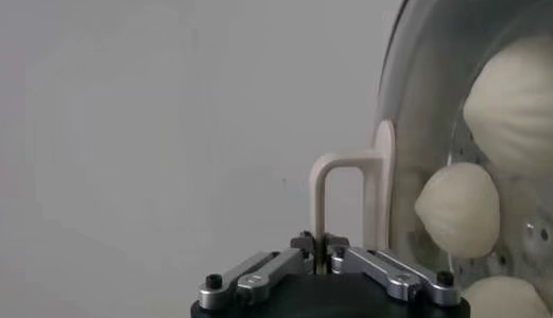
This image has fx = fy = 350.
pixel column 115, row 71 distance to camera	22 in.
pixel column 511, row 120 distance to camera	7 in.
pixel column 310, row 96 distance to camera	21 in.
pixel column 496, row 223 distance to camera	9 in.
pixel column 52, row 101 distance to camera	22 in.
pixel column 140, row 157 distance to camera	22 in.
